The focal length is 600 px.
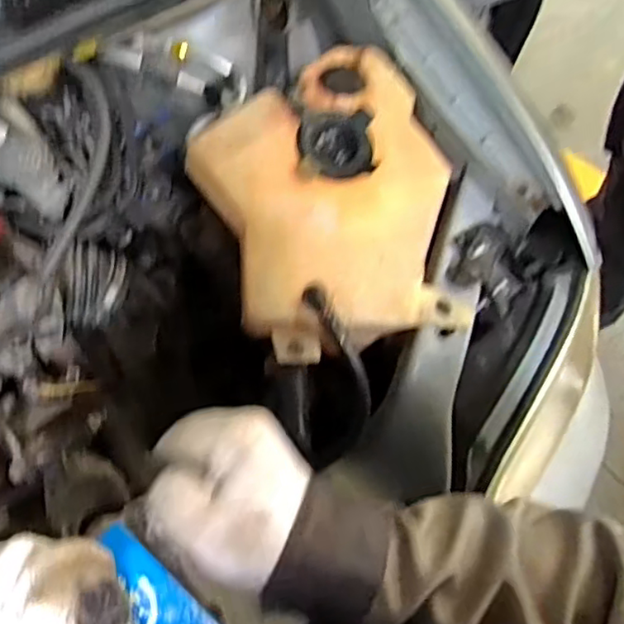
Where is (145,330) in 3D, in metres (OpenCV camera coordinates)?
(-0.253, 0.027, 0.887)

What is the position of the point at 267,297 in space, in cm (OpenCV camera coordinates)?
(-4.3, -1.3, 55.7)

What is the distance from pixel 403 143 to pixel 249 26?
1.041ft

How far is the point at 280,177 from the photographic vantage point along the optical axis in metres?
0.58

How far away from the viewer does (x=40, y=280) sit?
563 mm

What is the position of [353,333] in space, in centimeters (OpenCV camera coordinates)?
(3.9, 2.0, 58.5)

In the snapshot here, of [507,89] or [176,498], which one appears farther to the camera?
[507,89]

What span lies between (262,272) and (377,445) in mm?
206

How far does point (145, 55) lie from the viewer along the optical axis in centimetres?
70.9

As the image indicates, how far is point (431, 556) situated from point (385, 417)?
0.28 m

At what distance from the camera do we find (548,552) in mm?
343

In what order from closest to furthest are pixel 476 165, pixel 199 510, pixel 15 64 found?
pixel 199 510, pixel 15 64, pixel 476 165

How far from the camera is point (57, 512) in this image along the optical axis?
577 millimetres

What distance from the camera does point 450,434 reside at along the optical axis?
0.60 m

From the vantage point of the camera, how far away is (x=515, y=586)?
1.045 ft

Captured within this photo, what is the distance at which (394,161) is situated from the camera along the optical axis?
0.60 m

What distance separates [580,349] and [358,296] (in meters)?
0.28

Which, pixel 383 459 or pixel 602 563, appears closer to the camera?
pixel 602 563

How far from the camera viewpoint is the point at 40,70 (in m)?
0.58

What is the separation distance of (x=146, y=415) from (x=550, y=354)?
0.58 m

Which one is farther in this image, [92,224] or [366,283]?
[92,224]

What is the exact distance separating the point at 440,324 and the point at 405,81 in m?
0.27

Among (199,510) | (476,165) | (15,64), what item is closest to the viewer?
(199,510)
